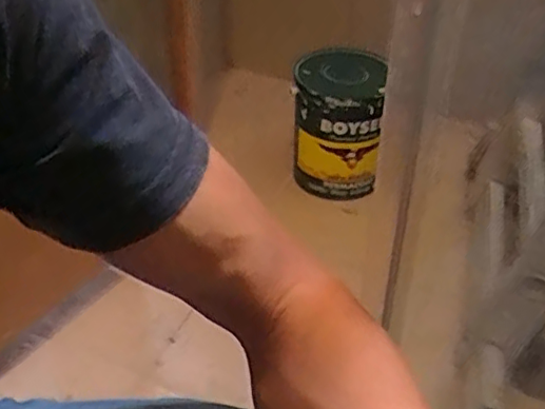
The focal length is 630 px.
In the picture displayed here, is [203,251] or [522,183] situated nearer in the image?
[203,251]

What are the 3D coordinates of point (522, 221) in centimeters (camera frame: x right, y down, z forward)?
(33.6, 2.3, 82.8)

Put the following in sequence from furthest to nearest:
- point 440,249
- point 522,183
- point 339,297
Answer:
1. point 440,249
2. point 522,183
3. point 339,297

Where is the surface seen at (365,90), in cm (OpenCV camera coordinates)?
(14.9, -18.4, 100.1)

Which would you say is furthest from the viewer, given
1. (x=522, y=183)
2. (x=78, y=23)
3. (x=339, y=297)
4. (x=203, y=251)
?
(x=522, y=183)

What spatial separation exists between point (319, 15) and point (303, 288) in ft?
2.945

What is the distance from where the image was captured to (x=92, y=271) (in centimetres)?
89.9

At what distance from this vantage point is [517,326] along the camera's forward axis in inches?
30.40

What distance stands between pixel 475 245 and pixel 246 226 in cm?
73.1

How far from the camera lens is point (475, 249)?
3.122 feet

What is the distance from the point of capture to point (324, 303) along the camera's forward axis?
301 mm

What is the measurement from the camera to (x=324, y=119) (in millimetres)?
991

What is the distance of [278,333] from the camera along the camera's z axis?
11.20 inches

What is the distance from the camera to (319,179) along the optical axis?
3.468 feet

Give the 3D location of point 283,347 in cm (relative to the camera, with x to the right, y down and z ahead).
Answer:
(0.5, 6.4, 27.9)

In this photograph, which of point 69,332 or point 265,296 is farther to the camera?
point 69,332

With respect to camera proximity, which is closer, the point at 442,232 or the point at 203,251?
the point at 203,251

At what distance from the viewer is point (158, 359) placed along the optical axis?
85.5cm

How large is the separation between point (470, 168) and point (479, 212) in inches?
2.80

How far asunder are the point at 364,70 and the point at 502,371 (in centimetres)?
49.7

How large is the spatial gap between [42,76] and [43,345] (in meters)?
0.716

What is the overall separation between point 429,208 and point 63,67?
92.3 cm

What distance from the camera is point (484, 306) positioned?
838mm
